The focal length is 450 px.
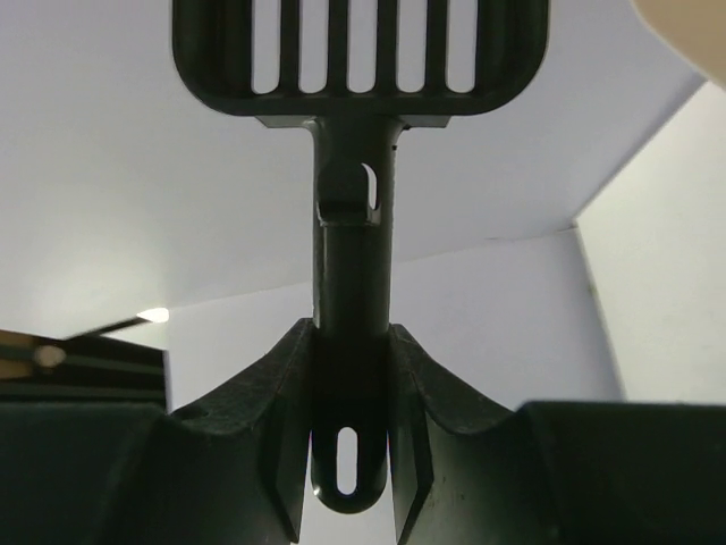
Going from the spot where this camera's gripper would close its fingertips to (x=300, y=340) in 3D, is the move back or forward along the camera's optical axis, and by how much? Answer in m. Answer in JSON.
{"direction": "back", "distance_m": 0.031}

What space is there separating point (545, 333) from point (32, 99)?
0.911m

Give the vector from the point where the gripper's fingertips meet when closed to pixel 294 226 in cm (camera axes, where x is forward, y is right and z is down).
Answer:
(56.2, -10.2, -8.9)

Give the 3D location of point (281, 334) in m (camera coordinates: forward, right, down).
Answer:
(0.978, -0.172, 0.139)

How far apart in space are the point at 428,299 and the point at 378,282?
0.879 metres

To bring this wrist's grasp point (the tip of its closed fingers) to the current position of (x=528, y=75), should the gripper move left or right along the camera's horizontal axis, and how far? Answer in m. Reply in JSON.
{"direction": "right", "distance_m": 0.046}

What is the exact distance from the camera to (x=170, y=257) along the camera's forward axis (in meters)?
0.744

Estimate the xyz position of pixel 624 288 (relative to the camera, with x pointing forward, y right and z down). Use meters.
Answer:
(0.758, 0.451, 0.031)

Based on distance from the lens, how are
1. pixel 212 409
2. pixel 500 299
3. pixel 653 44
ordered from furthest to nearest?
1. pixel 500 299
2. pixel 653 44
3. pixel 212 409

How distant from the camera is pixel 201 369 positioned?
983 mm

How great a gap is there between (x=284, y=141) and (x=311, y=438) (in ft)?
1.394

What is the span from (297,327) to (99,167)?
1.511ft

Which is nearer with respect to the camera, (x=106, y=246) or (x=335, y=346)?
(x=335, y=346)

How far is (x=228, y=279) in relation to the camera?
0.895m

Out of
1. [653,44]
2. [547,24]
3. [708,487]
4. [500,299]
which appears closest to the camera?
[708,487]

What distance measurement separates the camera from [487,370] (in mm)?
931

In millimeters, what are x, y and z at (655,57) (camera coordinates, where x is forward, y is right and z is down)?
(453, 302, -219)

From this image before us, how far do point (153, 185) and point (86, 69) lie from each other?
18.6 cm

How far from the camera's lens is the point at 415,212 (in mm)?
773

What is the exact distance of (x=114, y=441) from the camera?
0.105 ft

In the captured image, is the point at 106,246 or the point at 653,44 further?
the point at 106,246

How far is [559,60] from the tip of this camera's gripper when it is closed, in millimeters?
420

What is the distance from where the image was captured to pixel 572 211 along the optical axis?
2.875ft

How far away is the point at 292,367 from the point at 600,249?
2.831 ft

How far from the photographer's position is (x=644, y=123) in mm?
579

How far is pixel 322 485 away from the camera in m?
0.126

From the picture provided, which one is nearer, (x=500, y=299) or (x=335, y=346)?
(x=335, y=346)
